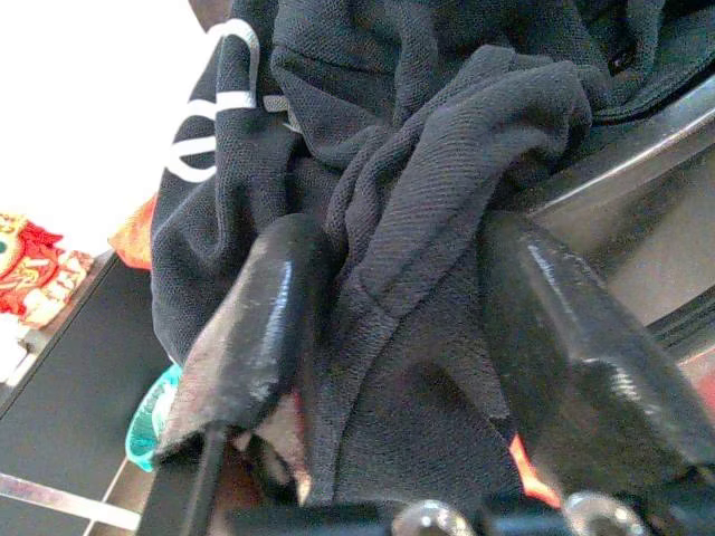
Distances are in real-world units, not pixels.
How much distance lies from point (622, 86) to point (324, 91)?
77 millimetres

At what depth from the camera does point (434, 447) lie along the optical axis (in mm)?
104

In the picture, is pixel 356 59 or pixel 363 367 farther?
pixel 356 59

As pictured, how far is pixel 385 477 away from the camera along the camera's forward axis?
10.4 cm

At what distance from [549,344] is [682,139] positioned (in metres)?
0.062

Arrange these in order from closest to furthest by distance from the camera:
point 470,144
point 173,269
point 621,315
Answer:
point 621,315, point 470,144, point 173,269

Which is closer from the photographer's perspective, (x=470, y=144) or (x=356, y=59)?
(x=470, y=144)

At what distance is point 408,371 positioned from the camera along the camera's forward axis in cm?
9.8

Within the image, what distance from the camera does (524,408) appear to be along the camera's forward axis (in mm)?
71

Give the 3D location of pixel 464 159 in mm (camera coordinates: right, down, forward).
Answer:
(19, -19, 80)

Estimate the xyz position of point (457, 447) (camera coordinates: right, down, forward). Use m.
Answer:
(0.023, 0.044, 0.107)

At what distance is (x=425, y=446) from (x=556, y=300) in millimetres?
56

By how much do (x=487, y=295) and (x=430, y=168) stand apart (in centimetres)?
2.6

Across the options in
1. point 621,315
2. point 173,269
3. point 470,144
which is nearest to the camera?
point 621,315

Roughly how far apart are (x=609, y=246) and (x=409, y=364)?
62mm

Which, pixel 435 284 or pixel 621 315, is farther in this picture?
pixel 435 284

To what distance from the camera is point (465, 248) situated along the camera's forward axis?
3.34 inches

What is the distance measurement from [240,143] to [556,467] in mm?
102

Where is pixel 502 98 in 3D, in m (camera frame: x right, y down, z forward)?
(0.027, -0.031, 0.083)

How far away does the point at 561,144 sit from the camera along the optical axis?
9.3 centimetres

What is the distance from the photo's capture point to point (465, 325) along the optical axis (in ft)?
0.308

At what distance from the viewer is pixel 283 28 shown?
12.1 centimetres

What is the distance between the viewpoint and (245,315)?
63mm
